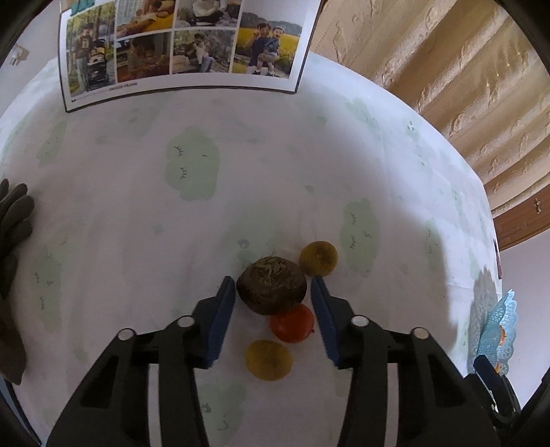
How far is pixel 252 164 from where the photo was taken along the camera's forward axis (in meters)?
0.17

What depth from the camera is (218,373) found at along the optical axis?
11.0 cm

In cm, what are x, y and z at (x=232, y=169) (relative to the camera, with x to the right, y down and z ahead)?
(-3.2, -4.6, 16.2)

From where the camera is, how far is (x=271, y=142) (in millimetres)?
182

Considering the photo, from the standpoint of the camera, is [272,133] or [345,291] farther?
[272,133]

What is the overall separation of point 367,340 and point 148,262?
0.13m

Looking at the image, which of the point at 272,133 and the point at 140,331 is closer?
the point at 140,331

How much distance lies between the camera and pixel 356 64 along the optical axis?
38.8cm

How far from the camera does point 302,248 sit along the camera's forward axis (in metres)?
0.15

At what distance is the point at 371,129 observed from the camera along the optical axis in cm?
23.9

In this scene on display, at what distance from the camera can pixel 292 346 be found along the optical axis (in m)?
0.13

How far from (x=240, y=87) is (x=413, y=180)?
24.3cm

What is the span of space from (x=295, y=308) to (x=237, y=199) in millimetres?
87

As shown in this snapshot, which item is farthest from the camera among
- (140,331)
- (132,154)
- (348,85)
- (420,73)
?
(420,73)

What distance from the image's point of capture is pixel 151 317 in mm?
110

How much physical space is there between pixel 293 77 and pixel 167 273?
0.779ft

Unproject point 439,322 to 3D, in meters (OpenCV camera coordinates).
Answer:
(0.194, 0.111, 0.169)

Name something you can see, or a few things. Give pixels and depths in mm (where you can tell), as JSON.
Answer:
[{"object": "red fruit", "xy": [292, 322], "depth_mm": 117}, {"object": "photo calendar", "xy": [179, 47]}, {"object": "dark brown round fruit", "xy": [271, 291], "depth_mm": 110}, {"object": "dark glove", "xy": [9, 245]}]
